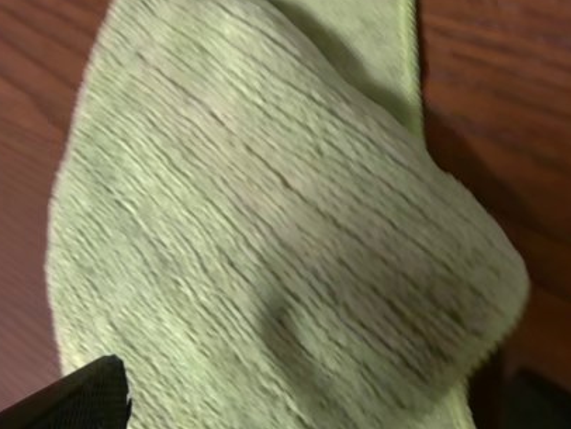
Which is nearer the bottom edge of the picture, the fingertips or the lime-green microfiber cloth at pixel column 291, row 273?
The fingertips.
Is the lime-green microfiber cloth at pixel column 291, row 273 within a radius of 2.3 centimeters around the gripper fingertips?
No.
